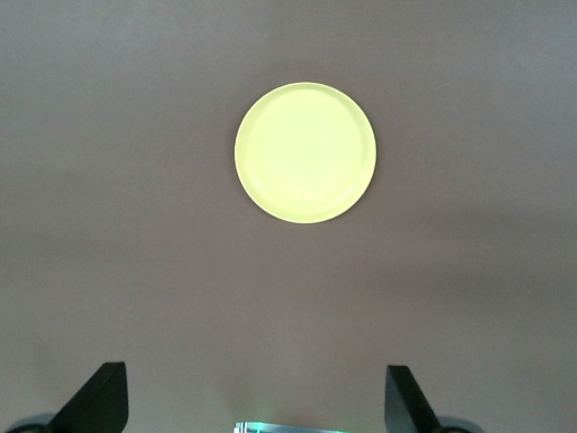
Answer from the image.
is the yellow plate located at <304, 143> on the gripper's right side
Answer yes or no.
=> yes
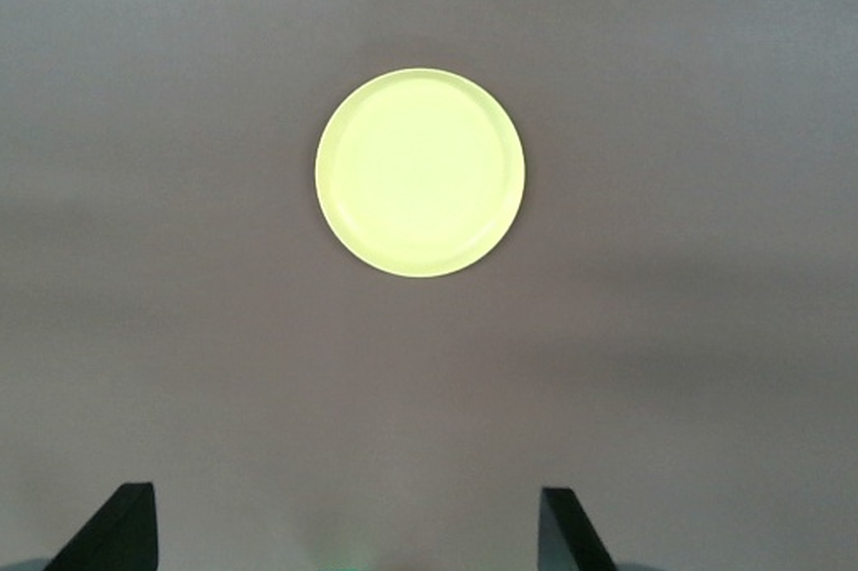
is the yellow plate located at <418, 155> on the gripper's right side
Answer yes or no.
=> yes
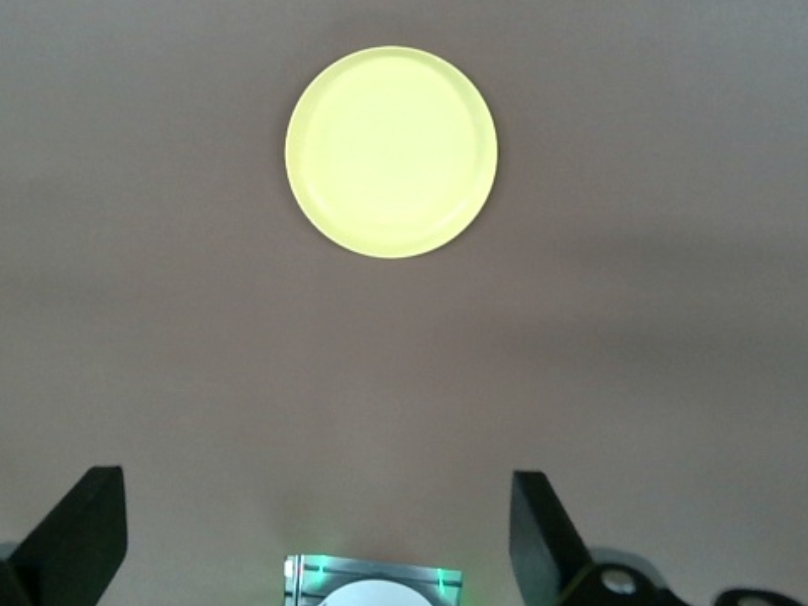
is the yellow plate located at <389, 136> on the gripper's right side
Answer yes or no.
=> yes
